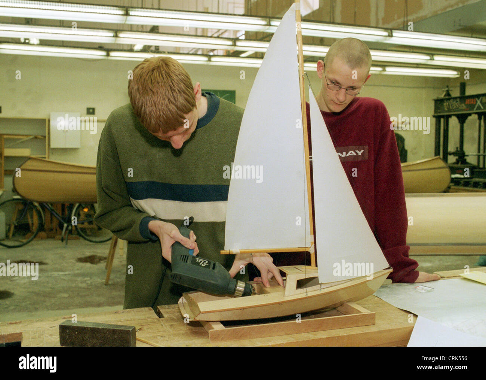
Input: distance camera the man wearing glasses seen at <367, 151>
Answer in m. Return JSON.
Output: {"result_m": 2.40}
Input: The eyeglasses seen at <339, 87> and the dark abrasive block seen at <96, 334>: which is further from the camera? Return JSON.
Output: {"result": "eyeglasses"}
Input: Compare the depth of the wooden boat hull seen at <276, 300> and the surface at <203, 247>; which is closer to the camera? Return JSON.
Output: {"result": "wooden boat hull seen at <276, 300>"}
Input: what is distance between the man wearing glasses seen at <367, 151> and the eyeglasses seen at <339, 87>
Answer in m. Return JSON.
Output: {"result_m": 0.29}
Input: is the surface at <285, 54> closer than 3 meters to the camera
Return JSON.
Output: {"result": true}
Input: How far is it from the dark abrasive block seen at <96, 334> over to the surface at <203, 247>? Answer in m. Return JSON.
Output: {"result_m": 0.61}
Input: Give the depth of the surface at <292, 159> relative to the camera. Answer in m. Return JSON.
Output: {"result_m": 1.82}
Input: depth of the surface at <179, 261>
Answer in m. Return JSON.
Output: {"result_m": 1.85}
